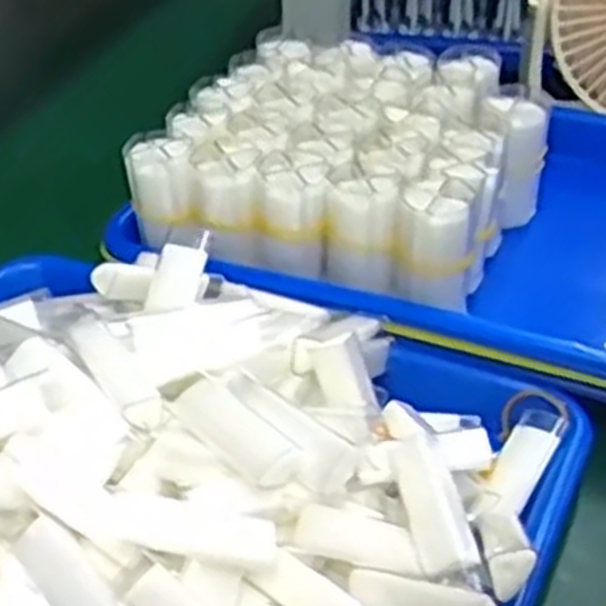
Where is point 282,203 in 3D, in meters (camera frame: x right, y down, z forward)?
(-0.011, -0.050, 0.515)

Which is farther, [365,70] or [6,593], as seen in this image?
[365,70]

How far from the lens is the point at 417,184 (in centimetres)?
51.1

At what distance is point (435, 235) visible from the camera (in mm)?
488

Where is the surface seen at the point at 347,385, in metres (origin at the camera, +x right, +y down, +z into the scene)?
(0.019, 0.035, 0.421)

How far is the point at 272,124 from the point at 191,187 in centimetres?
6.2

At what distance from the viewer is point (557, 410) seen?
45.7 cm

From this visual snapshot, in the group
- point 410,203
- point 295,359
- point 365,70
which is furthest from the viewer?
point 365,70

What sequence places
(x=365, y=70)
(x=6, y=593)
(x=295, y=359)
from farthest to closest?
1. (x=365, y=70)
2. (x=295, y=359)
3. (x=6, y=593)

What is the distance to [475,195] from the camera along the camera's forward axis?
0.504 m

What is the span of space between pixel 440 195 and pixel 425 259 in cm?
3.2

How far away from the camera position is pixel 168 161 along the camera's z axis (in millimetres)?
537

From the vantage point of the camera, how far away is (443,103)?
0.577 m

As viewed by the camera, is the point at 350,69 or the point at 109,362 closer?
the point at 109,362

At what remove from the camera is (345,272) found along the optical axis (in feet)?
1.735

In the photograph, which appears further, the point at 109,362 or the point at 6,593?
the point at 109,362

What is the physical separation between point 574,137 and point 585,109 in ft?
0.060

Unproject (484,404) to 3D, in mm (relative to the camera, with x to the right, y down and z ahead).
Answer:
(87, 49, 484)

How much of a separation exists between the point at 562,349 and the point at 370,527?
0.147 m

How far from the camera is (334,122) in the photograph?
56.4 cm

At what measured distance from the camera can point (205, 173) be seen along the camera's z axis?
0.522m

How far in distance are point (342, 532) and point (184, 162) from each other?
0.237 meters

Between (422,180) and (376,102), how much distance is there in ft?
0.273
